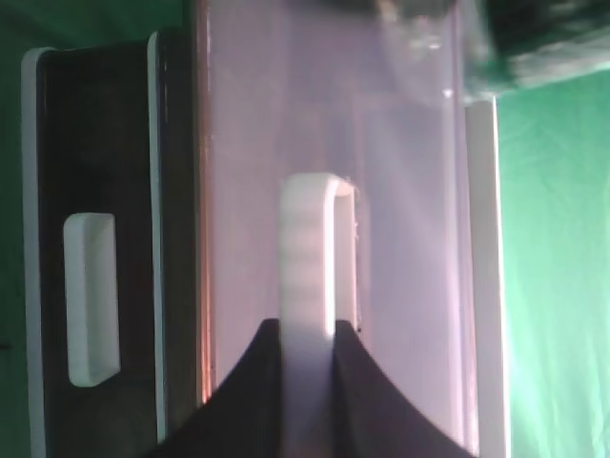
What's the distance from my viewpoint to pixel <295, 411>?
0.097 metres

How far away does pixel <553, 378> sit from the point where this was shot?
0.424 metres

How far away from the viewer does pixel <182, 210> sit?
0.277 metres

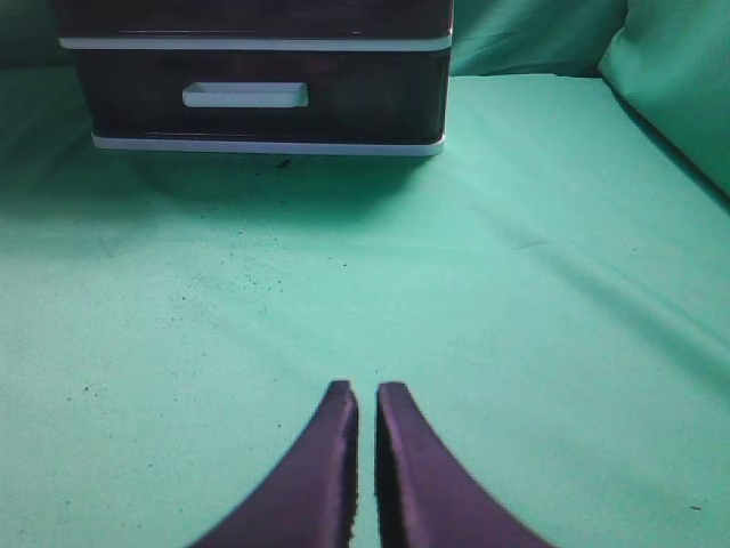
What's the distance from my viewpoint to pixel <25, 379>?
0.302 metres

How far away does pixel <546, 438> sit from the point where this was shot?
0.259 metres

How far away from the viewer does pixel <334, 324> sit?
0.324 metres

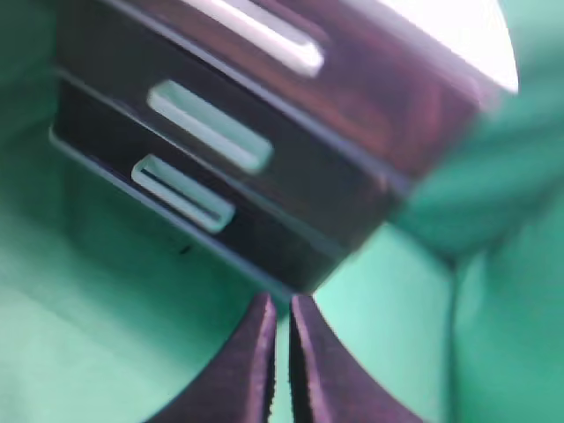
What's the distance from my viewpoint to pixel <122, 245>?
0.415 metres

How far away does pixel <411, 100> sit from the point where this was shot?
0.305 metres

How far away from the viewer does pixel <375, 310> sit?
0.528 metres

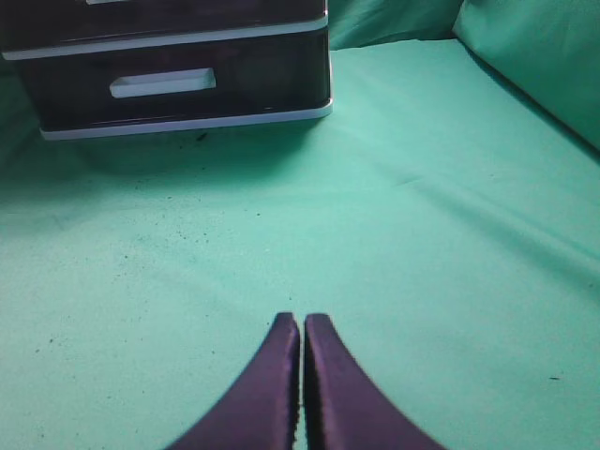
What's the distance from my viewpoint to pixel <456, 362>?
0.247 metres

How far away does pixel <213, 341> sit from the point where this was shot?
0.276 metres

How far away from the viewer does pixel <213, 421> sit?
0.070 metres

